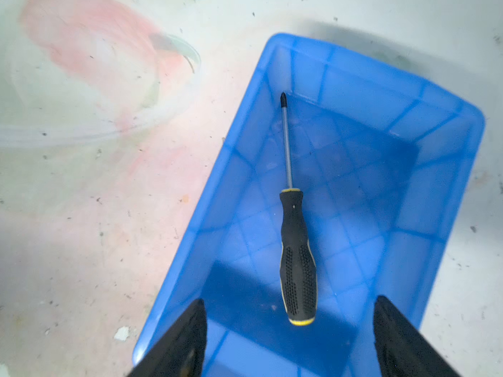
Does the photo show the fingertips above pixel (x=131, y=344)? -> yes
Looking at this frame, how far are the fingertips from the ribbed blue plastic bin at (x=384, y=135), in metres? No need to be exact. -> 0.15
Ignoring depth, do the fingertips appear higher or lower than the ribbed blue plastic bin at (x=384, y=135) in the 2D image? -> lower
